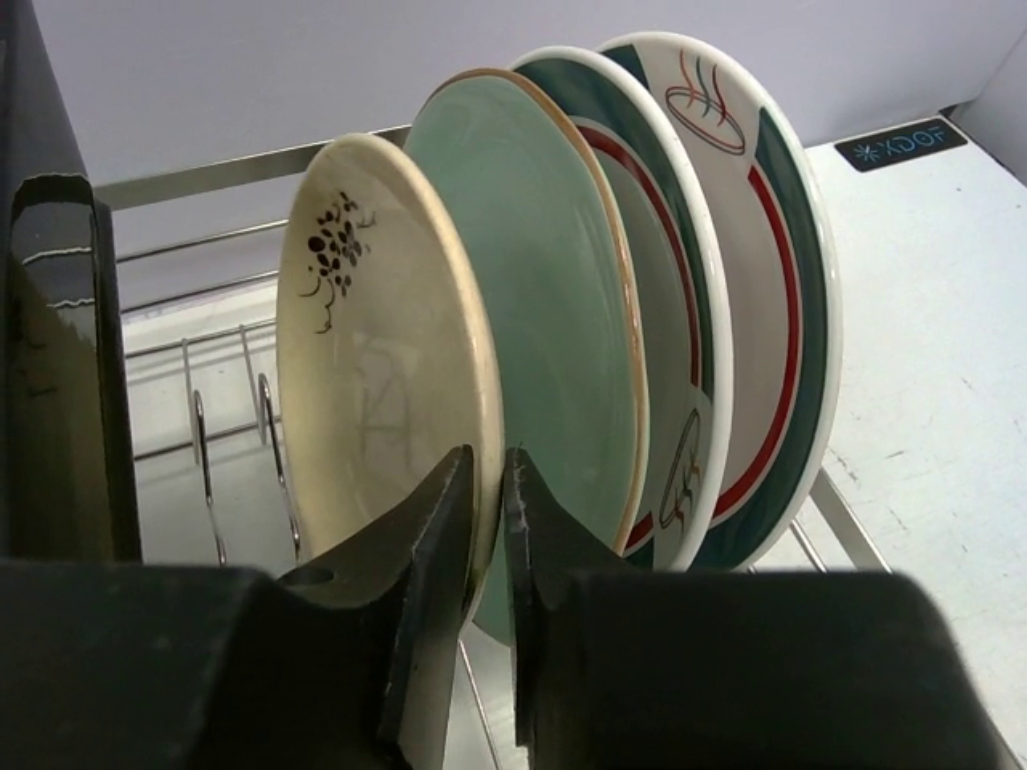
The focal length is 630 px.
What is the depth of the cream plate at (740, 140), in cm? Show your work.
True size ~ 14.1 cm
Edge pixels: (697, 40), (786, 525)
Size in the image = sqrt((786 - 697)**2 + (525 - 40)**2) = 493 px
Distance = focal length * true size / size in the image = 630 * 14.1 / 493 = 18.0 cm
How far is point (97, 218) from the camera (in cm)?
14.7
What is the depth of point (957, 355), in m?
0.38
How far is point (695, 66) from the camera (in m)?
0.18
